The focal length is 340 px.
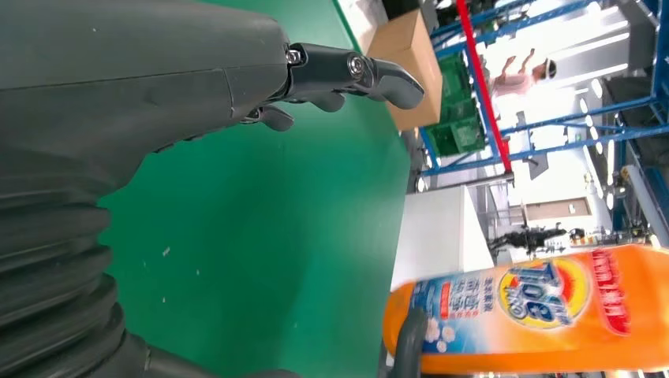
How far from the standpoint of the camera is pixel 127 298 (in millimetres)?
317

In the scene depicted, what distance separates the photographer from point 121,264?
1.034ft
